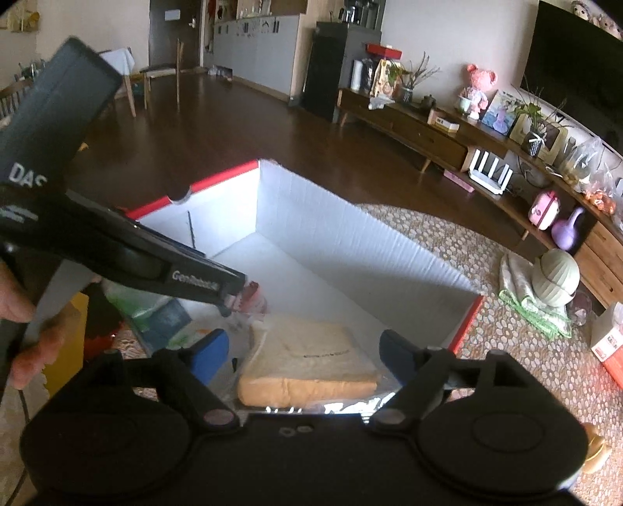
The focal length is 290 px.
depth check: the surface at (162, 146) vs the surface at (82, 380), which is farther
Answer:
The surface at (162, 146)
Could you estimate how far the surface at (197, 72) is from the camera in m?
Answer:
Approx. 3.88 m
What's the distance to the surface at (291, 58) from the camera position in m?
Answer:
Approx. 2.25 m
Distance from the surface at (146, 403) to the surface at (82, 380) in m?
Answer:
Approx. 0.03 m
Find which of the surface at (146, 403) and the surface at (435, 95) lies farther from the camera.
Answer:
The surface at (435, 95)
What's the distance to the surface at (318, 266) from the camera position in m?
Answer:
Approx. 0.33 m
